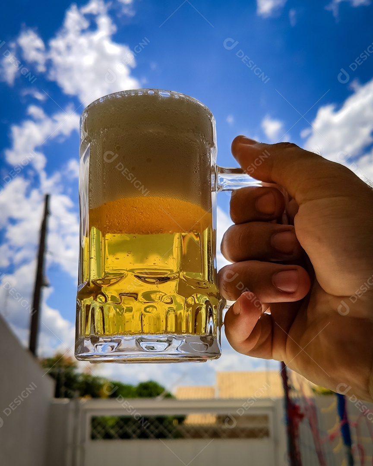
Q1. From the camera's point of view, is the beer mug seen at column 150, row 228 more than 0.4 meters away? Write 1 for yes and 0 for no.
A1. 0

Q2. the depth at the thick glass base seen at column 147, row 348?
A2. 0.292 meters.

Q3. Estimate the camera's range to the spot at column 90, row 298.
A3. 0.297 meters.

